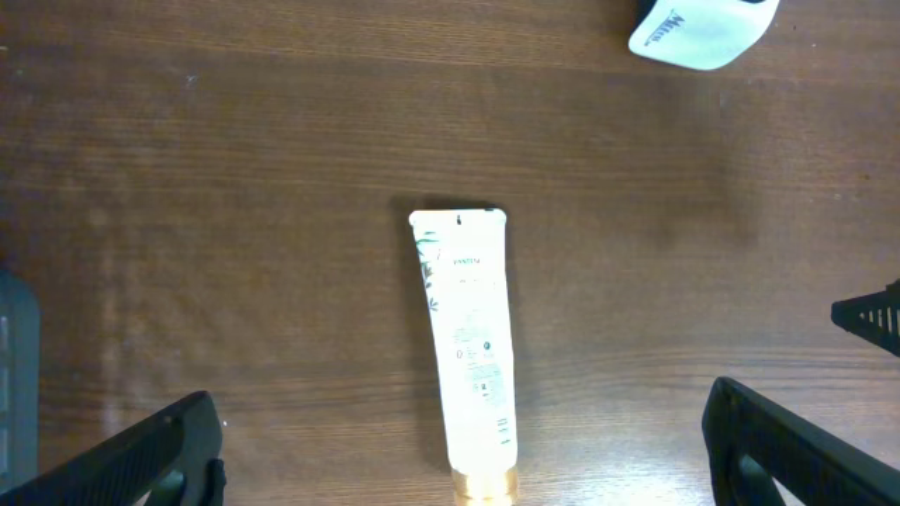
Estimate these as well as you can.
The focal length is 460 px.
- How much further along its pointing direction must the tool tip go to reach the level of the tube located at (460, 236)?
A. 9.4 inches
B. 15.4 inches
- A
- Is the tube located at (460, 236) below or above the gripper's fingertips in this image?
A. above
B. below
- A
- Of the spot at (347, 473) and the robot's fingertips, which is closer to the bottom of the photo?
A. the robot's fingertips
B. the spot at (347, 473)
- B
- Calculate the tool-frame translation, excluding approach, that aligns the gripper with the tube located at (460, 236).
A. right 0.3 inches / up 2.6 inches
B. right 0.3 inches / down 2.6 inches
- B
